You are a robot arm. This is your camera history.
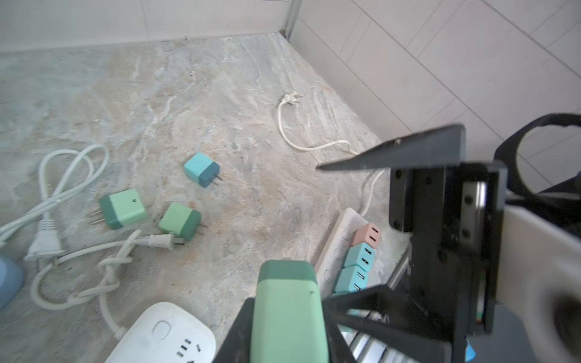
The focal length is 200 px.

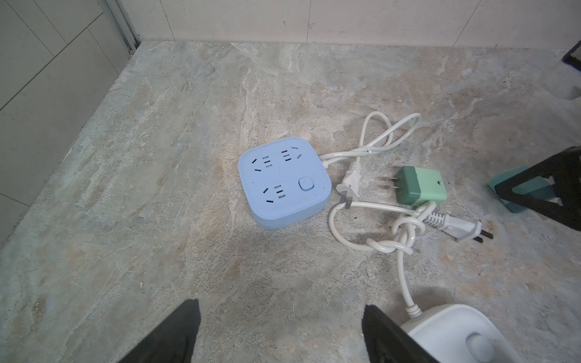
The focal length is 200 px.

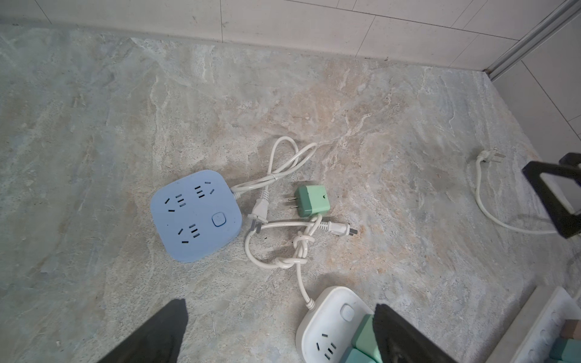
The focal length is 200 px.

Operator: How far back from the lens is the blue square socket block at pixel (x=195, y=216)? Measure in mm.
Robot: 257
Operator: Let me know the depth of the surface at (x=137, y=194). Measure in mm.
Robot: 283
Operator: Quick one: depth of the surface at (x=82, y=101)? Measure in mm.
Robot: 316
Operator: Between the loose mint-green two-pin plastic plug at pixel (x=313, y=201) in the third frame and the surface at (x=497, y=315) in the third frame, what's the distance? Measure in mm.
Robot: 351
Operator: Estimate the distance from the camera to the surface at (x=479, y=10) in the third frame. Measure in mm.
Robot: 474
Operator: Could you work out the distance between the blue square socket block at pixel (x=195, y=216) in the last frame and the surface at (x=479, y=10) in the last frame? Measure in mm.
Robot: 744
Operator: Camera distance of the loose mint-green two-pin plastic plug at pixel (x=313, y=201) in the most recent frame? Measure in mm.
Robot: 302
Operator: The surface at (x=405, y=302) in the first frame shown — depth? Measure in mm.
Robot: 157
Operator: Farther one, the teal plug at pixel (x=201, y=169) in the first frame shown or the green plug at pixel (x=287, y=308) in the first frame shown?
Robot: teal plug
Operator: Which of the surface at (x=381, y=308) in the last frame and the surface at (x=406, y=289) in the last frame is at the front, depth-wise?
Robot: surface at (x=381, y=308) in the last frame
